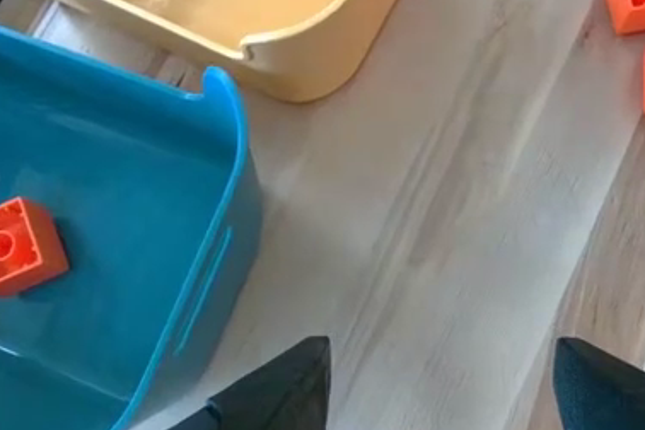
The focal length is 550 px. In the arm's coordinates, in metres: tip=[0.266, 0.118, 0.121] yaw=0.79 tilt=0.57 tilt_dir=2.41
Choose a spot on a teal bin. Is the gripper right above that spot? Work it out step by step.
Teal bin: pixel (12, 377)
Going straight down, the gripper lands at: (437, 381)
Gap right in the image ≈ -0.185 m
Gap up in the image ≈ 0.002 m
Image right, in the arm's axes = (cos(yaw), sin(yaw)) = (cos(0.79), sin(0.79)) = (0.704, 0.710)
Image up, in the arm's axes = (-sin(yaw), cos(yaw)) = (-0.710, 0.704)
Move = gap right × image right + gap up × image up = -0.185 × (0.704, 0.710) + 0.002 × (-0.710, 0.704) = (-0.132, -0.130) m
Target = tip + move = (0.266, 0.118) + (-0.132, -0.130) = (0.134, -0.012) m
Distance to move = √((-0.132)² + (-0.130)²) = 0.185 m
Lined up (within 0.02 m)? 0.185 ≥ 0.02, so no
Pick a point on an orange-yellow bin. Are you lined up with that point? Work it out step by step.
Orange-yellow bin: pixel (229, 7)
Going straight down, the gripper lands at: (437, 381)
Gap right in the image ≈ -0.101 m
Gap up in the image ≈ 0.186 m
Image right, in the arm's axes = (cos(yaw), sin(yaw)) = (cos(0.79), sin(0.79)) = (0.704, 0.710)
Image up, in the arm's axes = (-sin(yaw), cos(yaw)) = (-0.710, 0.704)
Move = gap right × image right + gap up × image up = -0.101 × (0.704, 0.710) + 0.186 × (-0.710, 0.704) = (-0.203, 0.059) m
Target = tip + move = (0.266, 0.118) + (-0.203, 0.059) = (0.063, 0.177) m
Distance to move = √((-0.203)² + 0.059²) = 0.211 m
Lined up (within 0.02 m)? 0.211 ≥ 0.02, so no
